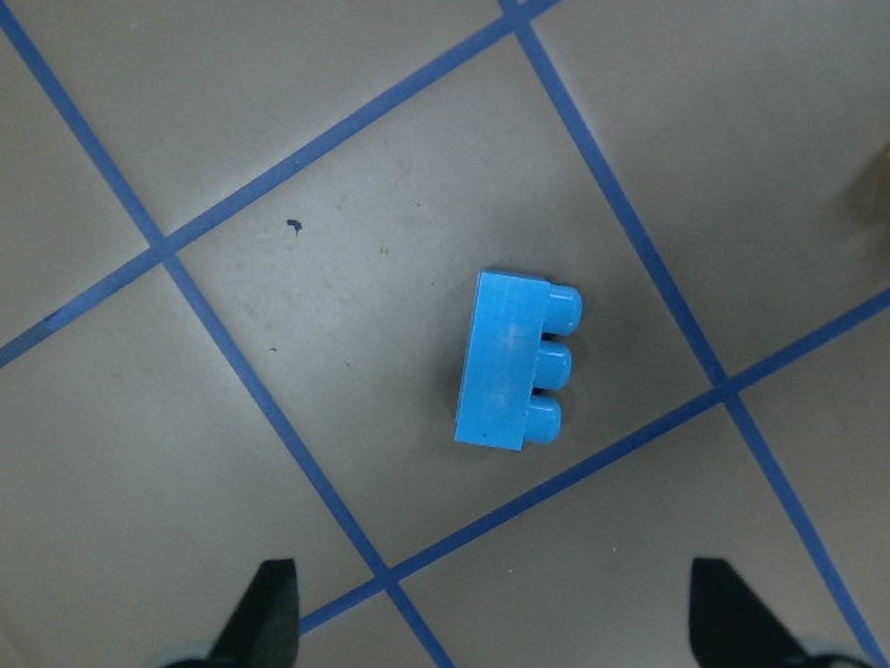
**Question:** In the camera on the hand, the blue block is how much up or down from the gripper center line? Use mm. A rough figure will do.
**Answer:** 51 up

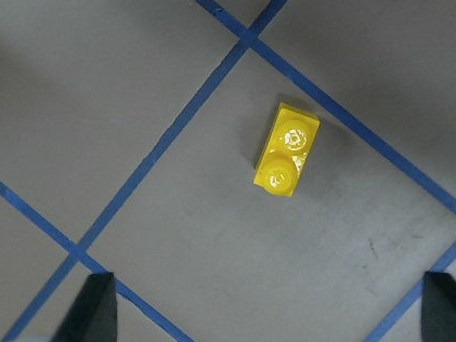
**Question:** In the camera on the hand, the yellow block is how much up or down from the gripper center line? Use mm. A rough figure will do.
**Answer:** 17 up

